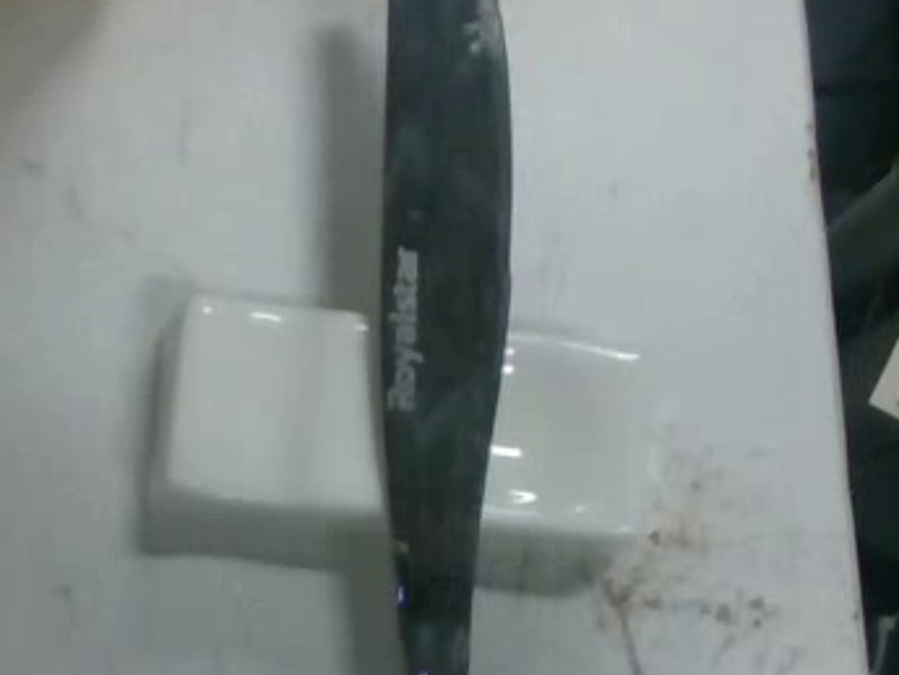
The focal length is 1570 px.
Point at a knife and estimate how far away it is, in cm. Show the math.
Pixel: (439, 394)
Edge pixels: (383, 477), (484, 480)
Span in pixels = sqrt((484 - 383)^2 + (480 - 477)^2) = 101 px
True span ≈ 1.4 cm
Depth = focal length * true span / span in pixels = 1570 * 1.4 / 101 = 21.8 cm
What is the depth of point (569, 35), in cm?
25.4
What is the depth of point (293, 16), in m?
0.250
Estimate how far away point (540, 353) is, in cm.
22.9
